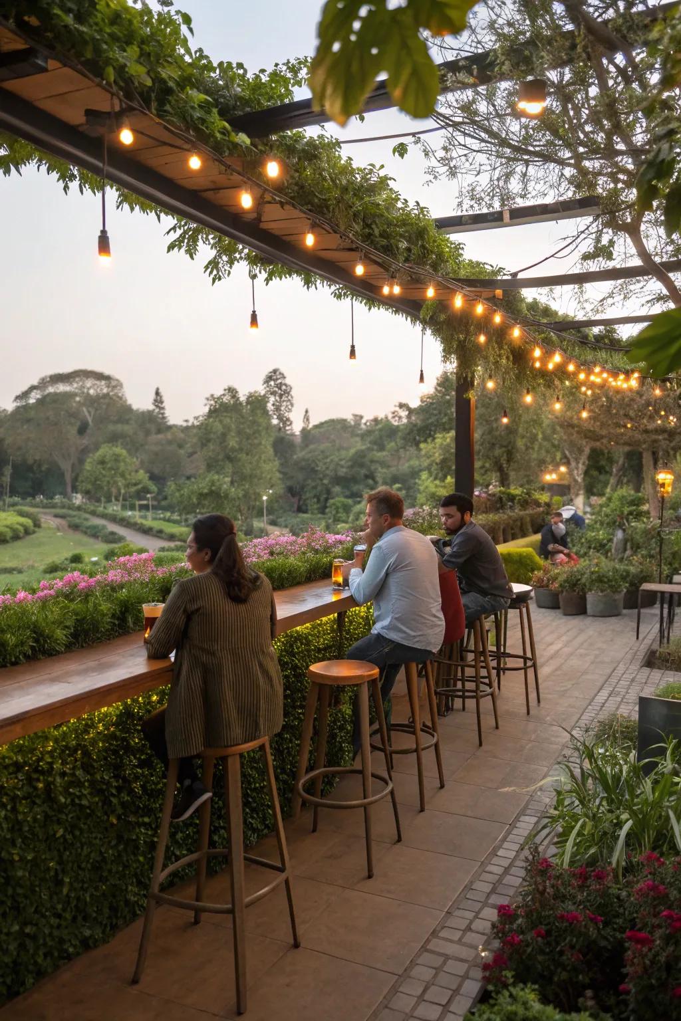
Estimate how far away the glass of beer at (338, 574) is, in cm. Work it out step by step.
Endpoints: (338, 558), (337, 589)
True span: about 18.5 cm
Span in pixels = sqrt((338 - 337)^2 + (589 - 558)^2) = 31 px
Focal length: about 820 px
Distance = focal length * true span / span in pixels = 820 * 18.5 / 31 = 489.4 cm
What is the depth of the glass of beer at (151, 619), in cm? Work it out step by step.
Endpoints: (144, 603), (146, 641)
True span: about 15.1 cm
Span in pixels = sqrt((146 - 144)^2 + (641 - 603)^2) = 38 px
Distance = focal length * true span / span in pixels = 820 * 15.1 / 38 = 325.8 cm
